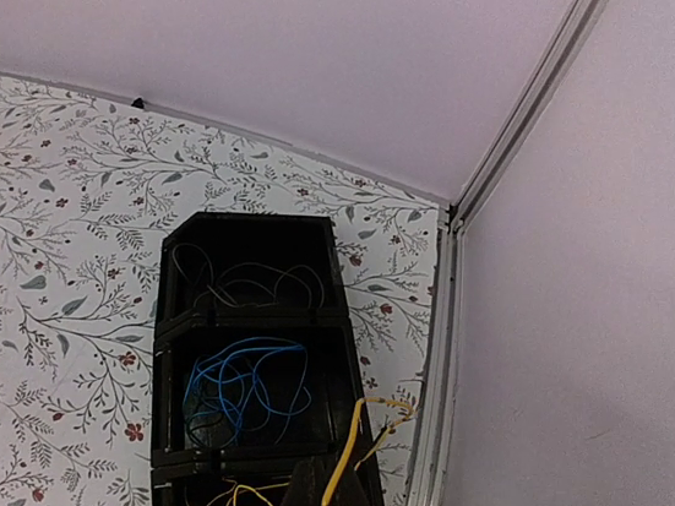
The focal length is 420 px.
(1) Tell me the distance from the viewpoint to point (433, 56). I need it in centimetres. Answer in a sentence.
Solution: In this image, the depth of point (433, 56) is roughly 49.7 cm.
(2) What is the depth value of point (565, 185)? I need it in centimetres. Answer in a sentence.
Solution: Point (565, 185) is at a depth of 38.5 cm.
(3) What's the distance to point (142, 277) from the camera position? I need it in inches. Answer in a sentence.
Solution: The distance between the lens and point (142, 277) is 16.8 in.
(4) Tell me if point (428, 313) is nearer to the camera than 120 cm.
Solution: Yes.
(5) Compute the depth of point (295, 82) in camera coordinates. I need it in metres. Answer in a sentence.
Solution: The estimated depth of point (295, 82) from the camera is 0.568 m.
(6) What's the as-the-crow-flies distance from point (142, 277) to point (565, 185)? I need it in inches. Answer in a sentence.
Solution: The straight-line distance between point (142, 277) and point (565, 185) is 18.2 in.
